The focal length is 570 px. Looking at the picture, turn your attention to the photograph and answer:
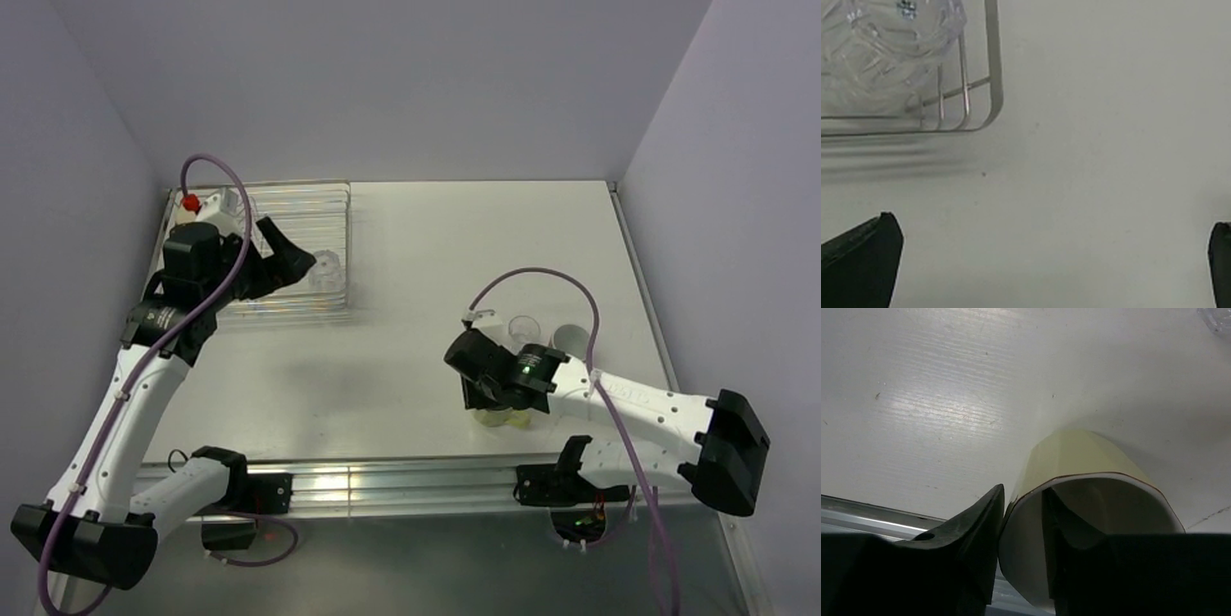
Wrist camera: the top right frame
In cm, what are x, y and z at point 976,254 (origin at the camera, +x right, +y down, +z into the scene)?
(-3.7, 7.6, 43.4)

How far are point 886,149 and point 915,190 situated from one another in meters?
0.035

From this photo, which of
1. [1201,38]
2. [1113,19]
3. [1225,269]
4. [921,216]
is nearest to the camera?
[1225,269]

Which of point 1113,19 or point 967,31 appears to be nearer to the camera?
point 967,31

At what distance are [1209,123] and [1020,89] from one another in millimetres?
219

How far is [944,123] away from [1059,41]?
131 millimetres

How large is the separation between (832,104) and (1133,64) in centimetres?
27.3

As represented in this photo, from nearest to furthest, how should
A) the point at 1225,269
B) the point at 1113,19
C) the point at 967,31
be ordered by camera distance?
the point at 1225,269 → the point at 967,31 → the point at 1113,19

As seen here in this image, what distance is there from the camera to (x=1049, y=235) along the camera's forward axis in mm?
465

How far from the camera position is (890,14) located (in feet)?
1.008

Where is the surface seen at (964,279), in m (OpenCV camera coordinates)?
(-0.045, 0.093, 0.426)

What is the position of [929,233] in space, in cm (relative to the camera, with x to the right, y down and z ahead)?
(-6.9, 5.7, 41.9)

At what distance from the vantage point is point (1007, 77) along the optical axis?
18.35 inches

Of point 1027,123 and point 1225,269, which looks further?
point 1027,123

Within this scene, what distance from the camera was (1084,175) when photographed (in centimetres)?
49.0

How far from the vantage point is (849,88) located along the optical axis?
364mm

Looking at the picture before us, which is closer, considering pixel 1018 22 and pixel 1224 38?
pixel 1018 22

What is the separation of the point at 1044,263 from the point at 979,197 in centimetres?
7.7

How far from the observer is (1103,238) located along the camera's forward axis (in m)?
0.491

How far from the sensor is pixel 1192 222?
0.543 meters

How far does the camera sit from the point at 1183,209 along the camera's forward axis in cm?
54.0

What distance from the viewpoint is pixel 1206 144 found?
567 millimetres

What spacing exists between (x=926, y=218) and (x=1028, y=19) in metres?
0.187
